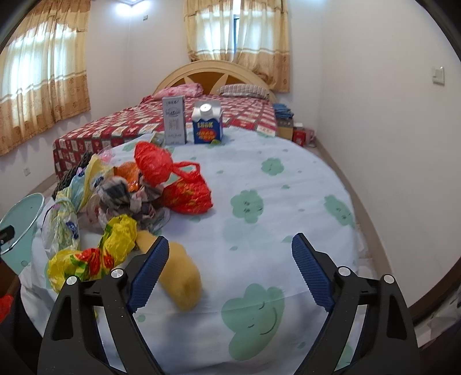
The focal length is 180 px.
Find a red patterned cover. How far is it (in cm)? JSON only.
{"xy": [115, 133], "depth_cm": 70.5}
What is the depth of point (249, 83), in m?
2.13
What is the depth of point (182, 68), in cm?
218.6
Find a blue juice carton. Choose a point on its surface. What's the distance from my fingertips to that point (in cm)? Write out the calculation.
Where the fingertips would meet: pixel (229, 238), depth ≈ 12.9 cm
Blue juice carton: pixel (207, 115), depth ≈ 40.8 cm
Ahead = object depth - fingertip depth = 40.8 - 12.9 = 27.9 cm
Right of the fingertips ≈ -5.2 cm
Down from the fingertips ≈ -21.8 cm
Total distance = sqrt(ahead^2 + right^2 + down^2) = sqrt(27.9^2 + (-5.2)^2 + (-21.8)^2) = 35.8 cm
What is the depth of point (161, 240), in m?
0.10
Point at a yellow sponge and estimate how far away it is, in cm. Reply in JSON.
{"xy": [180, 276], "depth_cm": 10.7}
